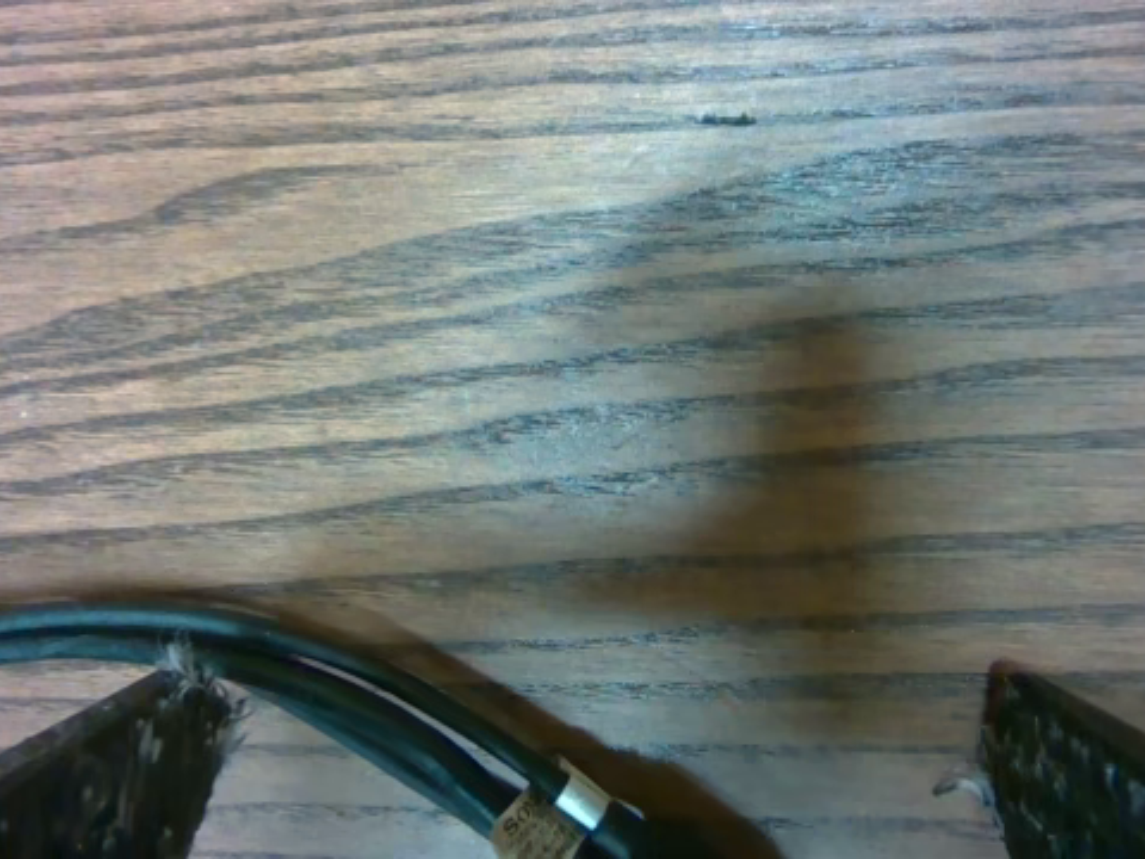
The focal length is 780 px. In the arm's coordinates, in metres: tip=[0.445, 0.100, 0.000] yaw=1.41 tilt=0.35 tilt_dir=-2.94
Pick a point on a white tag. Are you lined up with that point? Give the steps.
White tag: pixel (540, 822)
Going straight down, the gripper lands at: (624, 677)
Offset right in the picture ≈ -0.010 m
Offset up in the picture ≈ -0.017 m
Picture right, in the arm's axes = (cos(yaw), sin(yaw)) = (cos(1.41), sin(1.41)) = (0.160, 0.987)
Picture up, in the arm's axes = (-sin(yaw), cos(yaw)) = (-0.987, 0.160)
Move = offset right × picture right + offset up × picture up = -0.010 × (0.160, 0.987) + (-0.017) × (-0.987, 0.160) = (0.015, -0.013) m
Target = tip + move = (0.445, 0.100) + (0.015, -0.013) = (0.460, 0.087) m
Length of the move = √(0.015² + (-0.013)²) = 0.01985 m
Lined up (within 0.02 m)? 0.01985 < 0.02, so yes
